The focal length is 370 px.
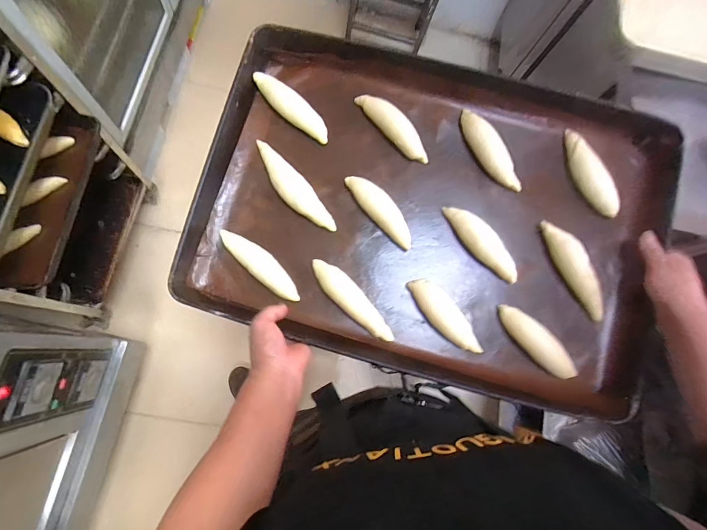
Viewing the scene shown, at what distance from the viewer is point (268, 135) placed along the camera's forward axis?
1.759 feet

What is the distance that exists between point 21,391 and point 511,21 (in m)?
1.802

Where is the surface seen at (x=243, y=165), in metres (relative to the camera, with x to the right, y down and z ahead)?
(-0.158, -0.142, 0.524)

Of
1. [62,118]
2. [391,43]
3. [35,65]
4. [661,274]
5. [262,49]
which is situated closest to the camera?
[661,274]

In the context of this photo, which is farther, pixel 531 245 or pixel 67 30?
pixel 67 30

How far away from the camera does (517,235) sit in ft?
1.697

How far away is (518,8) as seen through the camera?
1368mm

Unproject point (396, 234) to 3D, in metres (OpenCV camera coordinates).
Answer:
(0.058, -0.042, 0.504)

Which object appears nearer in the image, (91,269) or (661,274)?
(661,274)

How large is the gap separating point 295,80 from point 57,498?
99.7 cm

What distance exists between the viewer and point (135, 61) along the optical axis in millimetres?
1078

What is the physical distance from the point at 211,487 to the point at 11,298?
77.0cm

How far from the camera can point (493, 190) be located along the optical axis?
520 mm

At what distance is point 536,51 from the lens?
118.1 centimetres

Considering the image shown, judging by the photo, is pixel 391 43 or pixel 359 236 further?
pixel 391 43

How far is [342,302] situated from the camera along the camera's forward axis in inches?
19.31

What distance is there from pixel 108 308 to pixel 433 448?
1.217 m

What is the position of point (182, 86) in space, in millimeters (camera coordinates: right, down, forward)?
(-650, -679, 1391)

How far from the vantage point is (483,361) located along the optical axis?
492 millimetres

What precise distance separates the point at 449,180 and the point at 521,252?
14.5 cm

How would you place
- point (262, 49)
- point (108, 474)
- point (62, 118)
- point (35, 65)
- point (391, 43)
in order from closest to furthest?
point (262, 49) → point (35, 65) → point (62, 118) → point (108, 474) → point (391, 43)

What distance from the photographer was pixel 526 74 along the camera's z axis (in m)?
1.220

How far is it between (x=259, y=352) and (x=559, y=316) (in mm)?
405
